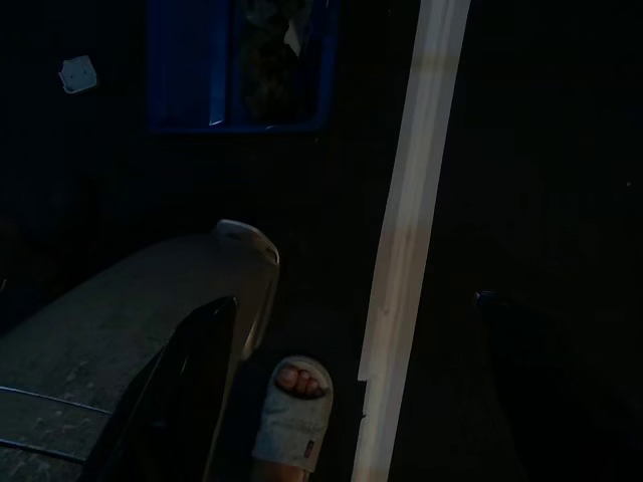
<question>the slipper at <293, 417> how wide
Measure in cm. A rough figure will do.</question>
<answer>About 10 cm.</answer>
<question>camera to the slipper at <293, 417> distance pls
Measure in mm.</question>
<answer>About 579 mm.</answer>
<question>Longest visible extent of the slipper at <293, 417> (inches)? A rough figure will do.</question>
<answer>About 6 in.</answer>
